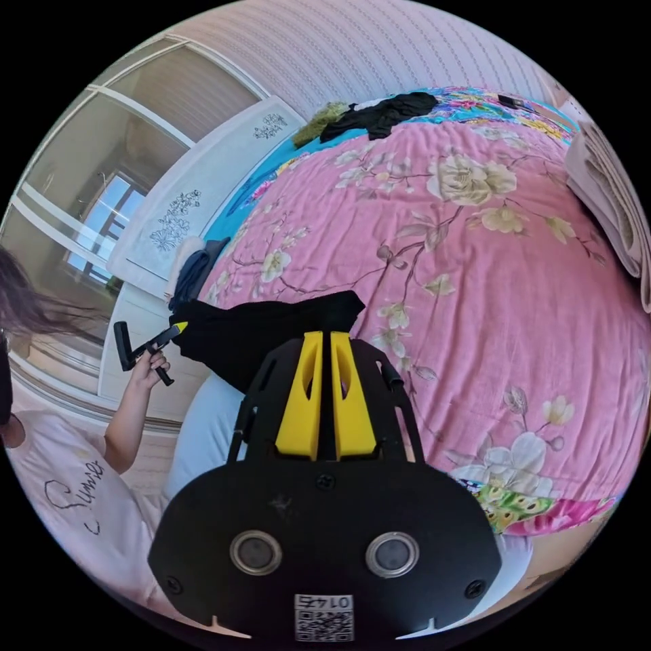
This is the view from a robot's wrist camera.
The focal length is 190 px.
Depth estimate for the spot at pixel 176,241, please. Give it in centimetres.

I'd estimate 80.3 cm.

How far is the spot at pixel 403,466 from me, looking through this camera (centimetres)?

The spot at pixel 403,466 sits about 4.7 cm away.

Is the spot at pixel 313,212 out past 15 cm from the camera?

Yes.

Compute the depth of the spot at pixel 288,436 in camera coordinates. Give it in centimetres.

Depth: 6.1 cm.

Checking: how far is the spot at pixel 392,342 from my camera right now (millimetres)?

Around 196 mm.

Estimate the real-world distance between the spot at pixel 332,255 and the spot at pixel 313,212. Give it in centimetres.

Roughly 16.5 cm in a straight line.

